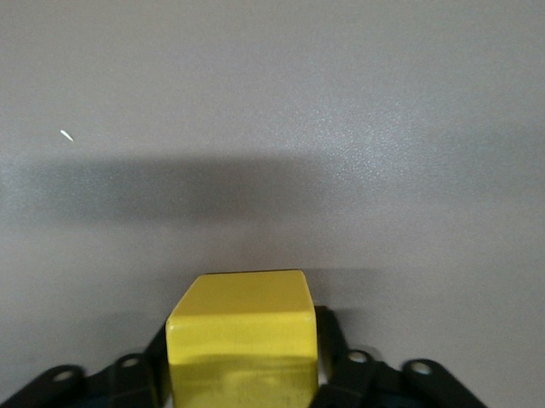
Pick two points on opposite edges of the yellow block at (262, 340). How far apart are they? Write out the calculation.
Actual span ~ 5.0 cm
Endpoints: (167, 345), (316, 338)
Span in pixels = sqrt((316 - 167)**2 + (345 - 338)**2) = 149 px
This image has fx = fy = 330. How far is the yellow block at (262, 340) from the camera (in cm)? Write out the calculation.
Distance = focal length * actual span / span in pixels = 330 * 5.0 / 149 = 11.1 cm
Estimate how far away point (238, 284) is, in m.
0.141
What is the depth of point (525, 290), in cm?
16.2
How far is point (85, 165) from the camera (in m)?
0.155
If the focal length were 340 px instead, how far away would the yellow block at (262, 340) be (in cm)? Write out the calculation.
Distance = focal length * actual span / span in pixels = 340 * 5.0 / 149 = 11.4 cm
